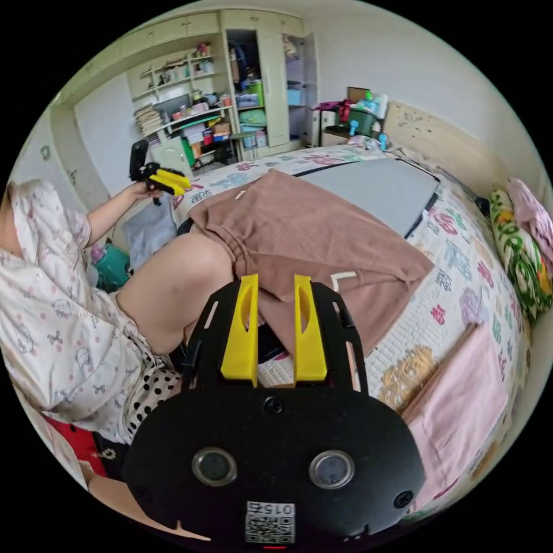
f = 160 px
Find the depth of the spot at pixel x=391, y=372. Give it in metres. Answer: 0.433 metres
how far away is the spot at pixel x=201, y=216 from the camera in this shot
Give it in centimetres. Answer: 87.7 centimetres
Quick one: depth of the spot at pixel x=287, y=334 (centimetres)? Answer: 51.3 centimetres
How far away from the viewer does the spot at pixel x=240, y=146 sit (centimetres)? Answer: 426.9 centimetres
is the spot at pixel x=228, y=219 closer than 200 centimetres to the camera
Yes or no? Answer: Yes
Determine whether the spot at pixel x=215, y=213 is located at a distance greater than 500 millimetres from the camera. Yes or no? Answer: Yes
